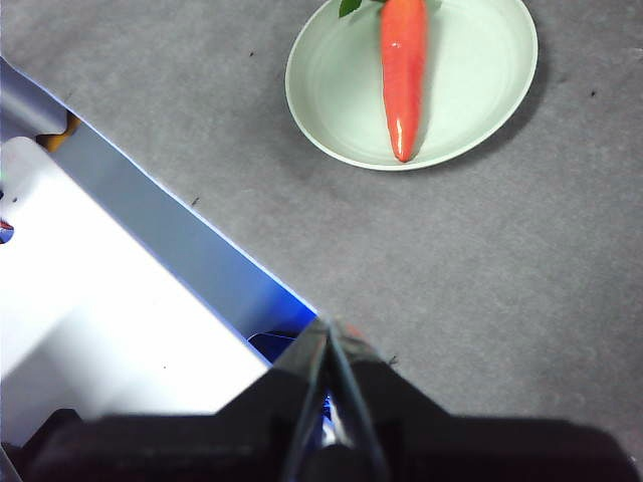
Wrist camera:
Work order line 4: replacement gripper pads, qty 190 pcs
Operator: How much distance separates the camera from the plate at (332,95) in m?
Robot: About 0.400 m.
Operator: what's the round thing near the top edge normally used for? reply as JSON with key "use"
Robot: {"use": "serving or holding food"}
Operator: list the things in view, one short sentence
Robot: There's a carrot, a plate, a bin with a white bottom and a dark gripper.
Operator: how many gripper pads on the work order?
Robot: 190 pcs
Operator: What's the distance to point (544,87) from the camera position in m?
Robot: About 0.350 m.
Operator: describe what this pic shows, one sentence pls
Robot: A dark gripper over a grey surface, with an orange-red carrot on a pale green plate at the top and a white-bottomed bin at the left.
